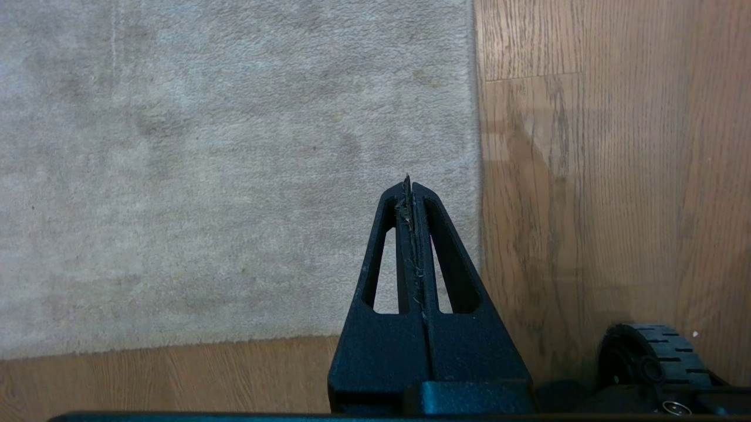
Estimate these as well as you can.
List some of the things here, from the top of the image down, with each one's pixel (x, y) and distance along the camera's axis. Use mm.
- gray rug: [189, 171], 537 mm
- black rubber wheel: [637, 354], 483 mm

